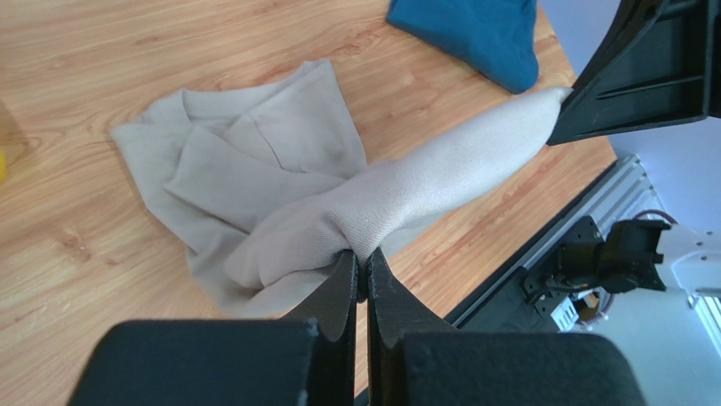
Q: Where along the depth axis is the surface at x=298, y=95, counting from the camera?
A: It's about 43.6 centimetres away.
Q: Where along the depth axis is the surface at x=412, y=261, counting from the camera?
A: It's about 46.7 centimetres away.
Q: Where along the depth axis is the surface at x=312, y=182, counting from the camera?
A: It's about 41.1 centimetres away.
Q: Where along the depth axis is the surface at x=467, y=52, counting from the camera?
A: It's about 52.2 centimetres away.
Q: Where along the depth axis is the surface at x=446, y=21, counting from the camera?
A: It's about 50.2 centimetres away.
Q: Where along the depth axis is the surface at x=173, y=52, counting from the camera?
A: It's about 38.4 centimetres away.
